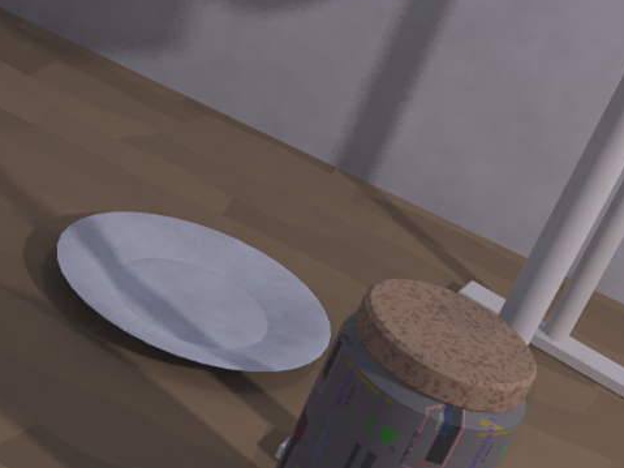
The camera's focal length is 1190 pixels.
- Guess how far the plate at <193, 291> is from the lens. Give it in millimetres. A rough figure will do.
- 767 mm
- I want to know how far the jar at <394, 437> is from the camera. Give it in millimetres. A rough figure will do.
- 476 mm
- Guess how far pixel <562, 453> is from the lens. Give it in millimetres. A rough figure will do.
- 772 mm
